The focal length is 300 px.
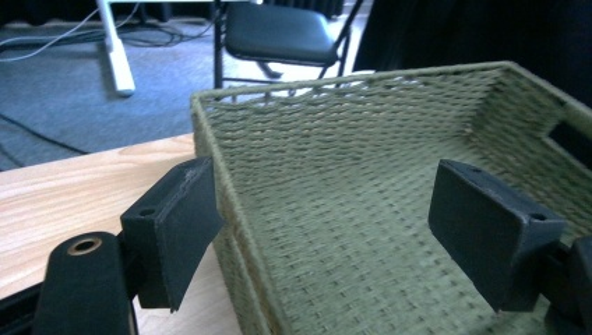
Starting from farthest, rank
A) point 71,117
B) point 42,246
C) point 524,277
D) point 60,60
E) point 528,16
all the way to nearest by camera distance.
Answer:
point 60,60, point 71,117, point 528,16, point 42,246, point 524,277

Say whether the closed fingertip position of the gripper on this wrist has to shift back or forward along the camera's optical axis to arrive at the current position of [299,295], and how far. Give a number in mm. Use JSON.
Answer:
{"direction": "forward", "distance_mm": 134}

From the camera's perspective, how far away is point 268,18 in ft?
3.486

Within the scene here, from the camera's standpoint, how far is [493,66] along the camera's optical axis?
0.365 meters

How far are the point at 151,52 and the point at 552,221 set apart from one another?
1.872m

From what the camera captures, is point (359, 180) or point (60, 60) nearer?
point (359, 180)

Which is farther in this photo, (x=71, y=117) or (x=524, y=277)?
(x=71, y=117)

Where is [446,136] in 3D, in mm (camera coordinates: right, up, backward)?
(214, 45, -431)

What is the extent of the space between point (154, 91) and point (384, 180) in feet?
4.405

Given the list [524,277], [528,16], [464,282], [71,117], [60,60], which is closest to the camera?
[524,277]

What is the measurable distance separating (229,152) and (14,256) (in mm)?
184

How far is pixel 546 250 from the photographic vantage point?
0.065 meters

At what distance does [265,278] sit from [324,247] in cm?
15.3

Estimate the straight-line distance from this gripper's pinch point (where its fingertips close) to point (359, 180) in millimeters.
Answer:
243

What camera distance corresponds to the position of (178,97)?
139.6 centimetres

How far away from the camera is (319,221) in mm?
300

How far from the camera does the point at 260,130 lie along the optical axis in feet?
0.874

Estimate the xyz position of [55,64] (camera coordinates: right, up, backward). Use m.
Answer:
(-1.127, 0.482, -1.405)

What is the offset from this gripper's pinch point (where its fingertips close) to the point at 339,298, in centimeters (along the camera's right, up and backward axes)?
(2.7, -10.1, -13.9)

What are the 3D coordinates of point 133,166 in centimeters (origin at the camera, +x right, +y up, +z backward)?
(-17.0, 0.1, -31.5)

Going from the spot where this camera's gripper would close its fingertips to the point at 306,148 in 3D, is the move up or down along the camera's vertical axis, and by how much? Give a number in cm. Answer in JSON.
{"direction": "up", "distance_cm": 2.7}

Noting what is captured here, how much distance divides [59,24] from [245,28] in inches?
51.07

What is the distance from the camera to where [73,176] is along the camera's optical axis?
294mm

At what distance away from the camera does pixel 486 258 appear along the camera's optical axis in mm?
75

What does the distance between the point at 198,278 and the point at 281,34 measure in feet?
3.026

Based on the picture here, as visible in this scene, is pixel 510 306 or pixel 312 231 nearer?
pixel 510 306

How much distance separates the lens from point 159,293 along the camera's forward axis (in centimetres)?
6.8
